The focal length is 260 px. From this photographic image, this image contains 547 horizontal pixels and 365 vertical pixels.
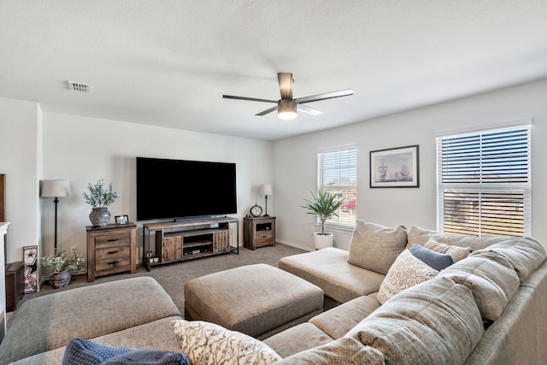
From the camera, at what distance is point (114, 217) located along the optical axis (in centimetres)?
400

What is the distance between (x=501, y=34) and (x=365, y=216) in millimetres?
2937

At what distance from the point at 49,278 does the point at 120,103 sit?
2534 mm

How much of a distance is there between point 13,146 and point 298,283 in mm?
3686

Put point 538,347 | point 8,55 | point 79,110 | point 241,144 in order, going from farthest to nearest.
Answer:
point 241,144, point 79,110, point 8,55, point 538,347

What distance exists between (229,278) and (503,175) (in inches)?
125

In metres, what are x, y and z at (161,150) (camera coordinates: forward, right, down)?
(4.59, -2.01, -0.57)

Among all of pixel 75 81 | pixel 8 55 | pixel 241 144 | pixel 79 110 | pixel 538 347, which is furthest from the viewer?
pixel 241 144

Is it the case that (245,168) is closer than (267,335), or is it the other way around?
(267,335)

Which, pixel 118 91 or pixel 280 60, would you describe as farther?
pixel 118 91

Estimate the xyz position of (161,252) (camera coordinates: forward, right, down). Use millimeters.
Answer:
(4102, -1787, 1123)

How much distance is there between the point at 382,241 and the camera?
8.18 feet

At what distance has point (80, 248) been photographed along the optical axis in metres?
3.86

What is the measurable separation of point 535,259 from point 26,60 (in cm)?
404

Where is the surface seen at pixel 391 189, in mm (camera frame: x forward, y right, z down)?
(3906, 1793, 104)

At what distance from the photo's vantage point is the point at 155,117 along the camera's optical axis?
396 cm

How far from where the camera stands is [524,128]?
2756 mm

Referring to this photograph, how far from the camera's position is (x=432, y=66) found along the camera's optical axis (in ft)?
7.55

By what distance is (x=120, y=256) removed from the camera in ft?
12.2

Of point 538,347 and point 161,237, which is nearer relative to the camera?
point 538,347

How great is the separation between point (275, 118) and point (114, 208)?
2979mm

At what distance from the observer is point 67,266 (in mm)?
3562

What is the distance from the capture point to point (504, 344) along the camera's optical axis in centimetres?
96
